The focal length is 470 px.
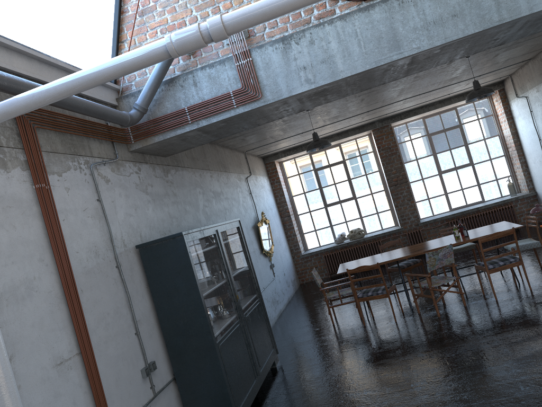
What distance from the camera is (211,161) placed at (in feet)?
29.1

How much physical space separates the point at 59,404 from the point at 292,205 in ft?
37.0

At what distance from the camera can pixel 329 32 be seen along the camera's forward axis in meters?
5.19

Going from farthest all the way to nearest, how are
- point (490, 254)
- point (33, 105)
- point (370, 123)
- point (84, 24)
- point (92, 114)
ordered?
point (370, 123) > point (490, 254) > point (84, 24) > point (92, 114) > point (33, 105)

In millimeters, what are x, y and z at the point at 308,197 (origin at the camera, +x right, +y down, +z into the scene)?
(1150, -171, 14461)

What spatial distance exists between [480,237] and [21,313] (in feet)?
22.3

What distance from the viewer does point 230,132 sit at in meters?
6.37

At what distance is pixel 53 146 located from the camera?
14.1 ft

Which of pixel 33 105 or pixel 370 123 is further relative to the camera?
pixel 370 123

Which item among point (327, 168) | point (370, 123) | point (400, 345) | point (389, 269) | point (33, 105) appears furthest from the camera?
point (327, 168)

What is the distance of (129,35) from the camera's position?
5.76m

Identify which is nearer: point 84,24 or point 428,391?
point 428,391

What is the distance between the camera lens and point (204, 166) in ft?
27.4

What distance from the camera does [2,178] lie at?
3578 mm

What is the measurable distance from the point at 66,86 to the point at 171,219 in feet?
13.6

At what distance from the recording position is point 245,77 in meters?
5.39

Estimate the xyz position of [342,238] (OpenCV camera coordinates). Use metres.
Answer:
(2.10, 1.02, 13.75)

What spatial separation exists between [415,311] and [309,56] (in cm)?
467

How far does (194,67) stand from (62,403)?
12.5ft

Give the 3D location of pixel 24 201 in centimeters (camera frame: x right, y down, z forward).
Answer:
(-196, -2, 373)

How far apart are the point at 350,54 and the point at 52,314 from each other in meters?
3.88

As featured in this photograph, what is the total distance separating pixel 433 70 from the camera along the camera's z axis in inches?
337

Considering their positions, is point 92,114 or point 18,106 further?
point 92,114
